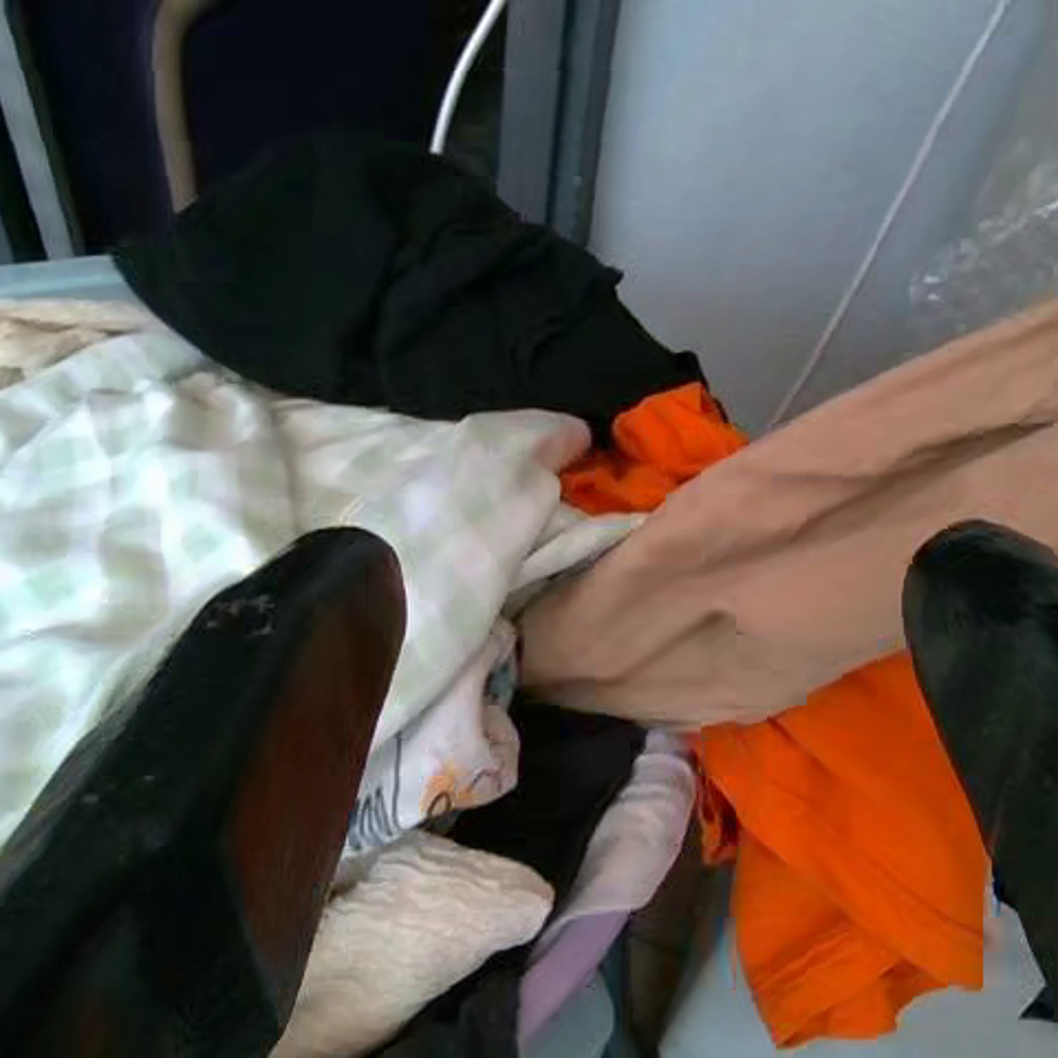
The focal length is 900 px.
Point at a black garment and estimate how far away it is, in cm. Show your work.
Pixel: (353, 274)
Edge pixels: (172, 227), (661, 345)
Span in the image = √((661 - 172)² + (345 - 227)²) = 503 px
Real span ≈ 21.8 cm
Depth = focal length · real span / span in the image = 900 · 21.8 / 503 = 39.0 cm
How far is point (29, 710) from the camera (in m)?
0.257
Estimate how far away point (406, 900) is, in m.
0.258
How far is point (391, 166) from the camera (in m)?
0.407
